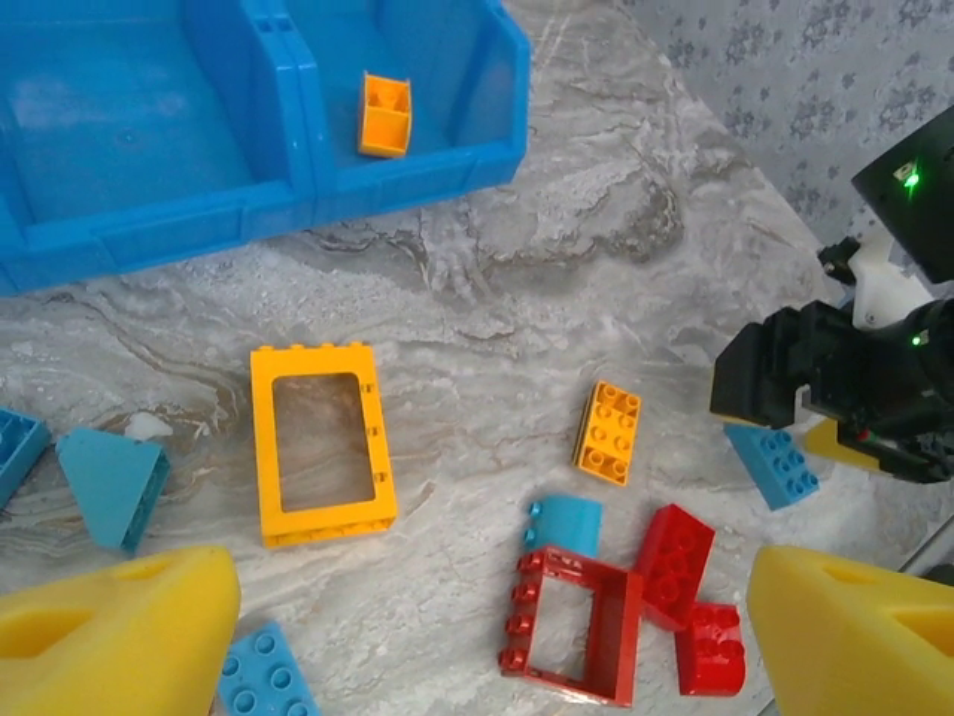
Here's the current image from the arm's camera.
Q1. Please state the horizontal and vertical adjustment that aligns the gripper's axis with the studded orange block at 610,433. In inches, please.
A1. Right by 2.9 in; down by 5.0 in.

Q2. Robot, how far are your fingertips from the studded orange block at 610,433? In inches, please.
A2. About 11.1 in.

